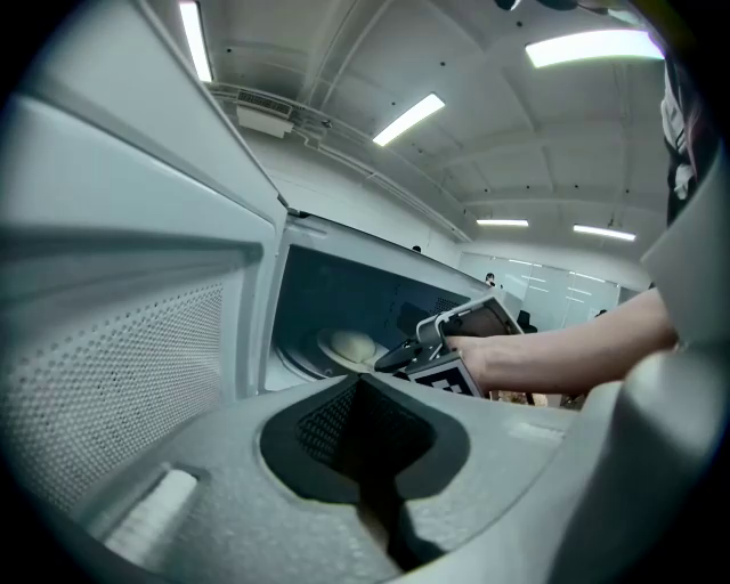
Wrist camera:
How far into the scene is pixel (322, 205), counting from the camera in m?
3.17

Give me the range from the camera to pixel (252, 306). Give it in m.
0.11

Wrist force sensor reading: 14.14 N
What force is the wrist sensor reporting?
The wrist sensor is reporting 14.14 N.

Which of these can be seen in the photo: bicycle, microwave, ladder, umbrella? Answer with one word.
Microwave

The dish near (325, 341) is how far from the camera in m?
0.29

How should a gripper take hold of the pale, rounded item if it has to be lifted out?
Close on it gently from both sides, since it could be soft or hot.

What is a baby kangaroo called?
A joey

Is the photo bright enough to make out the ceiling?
Yes, the ceiling lights are on and the ceiling is clear to see.

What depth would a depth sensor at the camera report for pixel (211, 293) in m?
0.08

